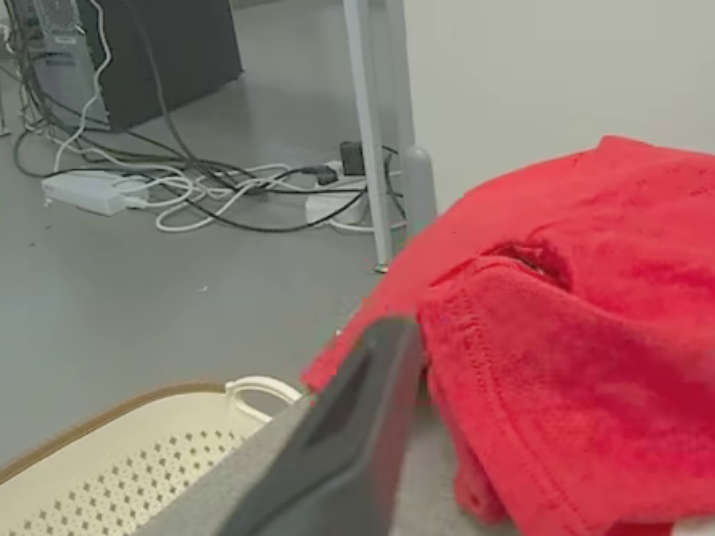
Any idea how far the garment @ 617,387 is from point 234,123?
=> around 173.2 cm
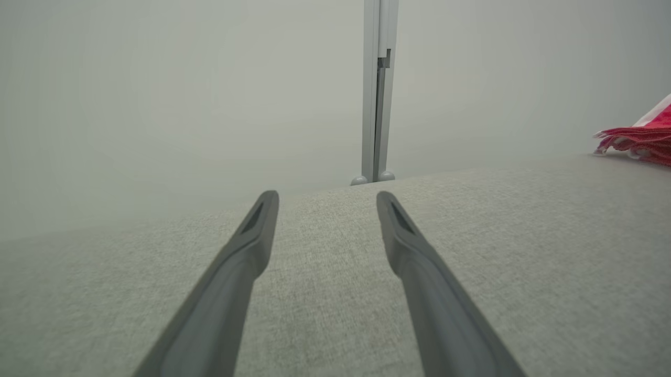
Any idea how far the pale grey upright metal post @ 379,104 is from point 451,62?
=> around 17.5 cm
